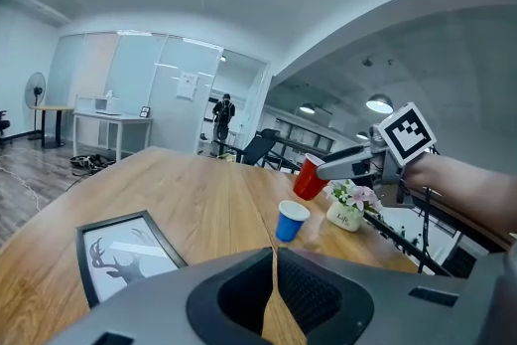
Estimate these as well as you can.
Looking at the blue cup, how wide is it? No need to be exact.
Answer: It measures about 61 mm.
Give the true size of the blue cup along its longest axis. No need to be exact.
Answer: Roughly 98 mm at its longest.
